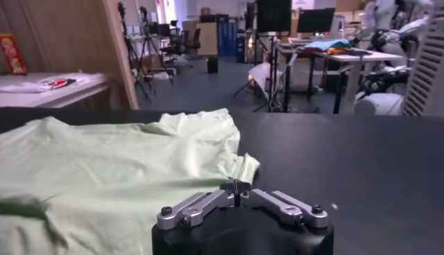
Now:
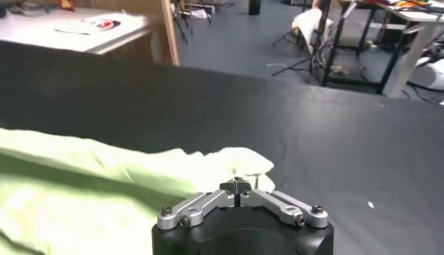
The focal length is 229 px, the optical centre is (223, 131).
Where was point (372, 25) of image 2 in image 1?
[314, 73]
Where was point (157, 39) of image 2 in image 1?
[117, 96]
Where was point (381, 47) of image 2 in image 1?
[326, 90]
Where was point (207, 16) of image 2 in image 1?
[169, 77]
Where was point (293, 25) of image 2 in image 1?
[249, 78]
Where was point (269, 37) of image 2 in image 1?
[229, 90]
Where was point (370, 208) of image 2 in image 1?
[334, 209]
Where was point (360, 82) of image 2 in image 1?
hidden
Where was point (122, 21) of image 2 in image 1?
[77, 78]
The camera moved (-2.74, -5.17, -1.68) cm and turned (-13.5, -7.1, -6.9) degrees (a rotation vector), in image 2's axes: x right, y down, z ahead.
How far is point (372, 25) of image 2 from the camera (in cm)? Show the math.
In image 1: (314, 73)
Lens distortion: small
With the camera's turn undone = (314, 73) rotated by (13.5, 7.1, 6.9) degrees = (370, 20)
Shift in y = 20 - 25 = -5 px, too small to triangulate
Estimated depth ≈ 319.5 cm
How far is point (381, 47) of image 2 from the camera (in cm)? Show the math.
In image 1: (326, 90)
Lens distortion: small
With the camera's turn undone = (326, 90) rotated by (13.5, 7.1, 6.9) degrees = (380, 42)
Shift in y = 42 - 47 = -5 px, too small to triangulate
Estimated depth ≈ 312.5 cm
